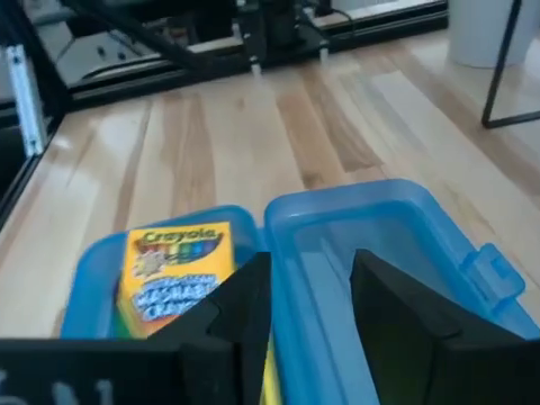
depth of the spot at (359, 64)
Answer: Approx. 52.9 cm.
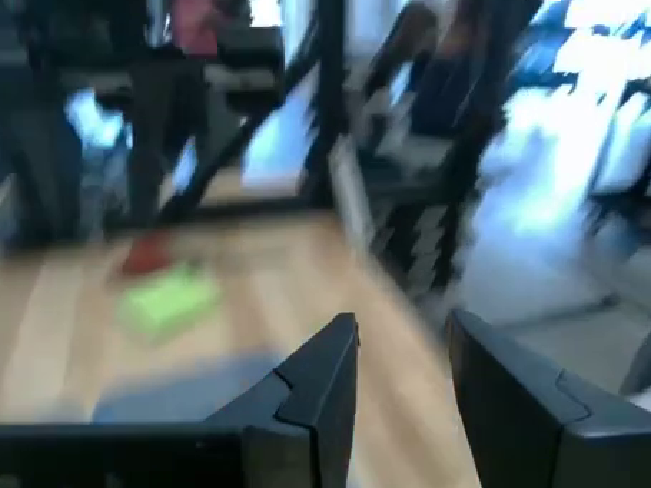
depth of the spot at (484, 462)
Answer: Approx. 8.2 cm.
